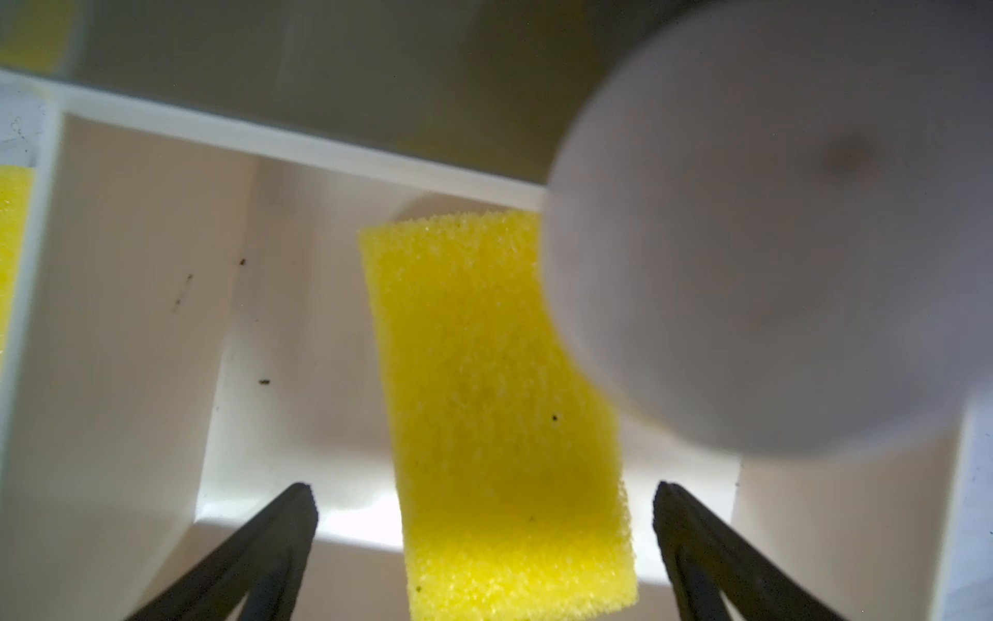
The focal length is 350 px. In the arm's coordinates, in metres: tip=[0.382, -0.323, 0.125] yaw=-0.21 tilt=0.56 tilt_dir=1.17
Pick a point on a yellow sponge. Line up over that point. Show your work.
Yellow sponge: at (501, 425)
Spot straight below the gripper: (486, 493)
Offset right in the picture ≈ 0.004 m
Offset up in the picture ≈ 0.017 m
Picture right, in the arm's axes = (cos(yaw), sin(yaw)) = (cos(-0.21), sin(-0.21)) = (0.978, -0.208)
Picture up, in the arm's axes = (-sin(yaw), cos(yaw)) = (0.208, 0.978)
Move = offset right · picture right + offset up · picture up = 0.004 · (0.978, -0.208) + 0.017 · (0.208, 0.978) = (0.007, 0.016) m
New position = tip + move = (0.382, -0.323) + (0.007, 0.016) = (0.389, -0.307) m
Distance to move = √(0.007² + 0.016²) = 0.017 m
Lined up before moving (within 0.02 m)? 0.017 < 0.02, so yes
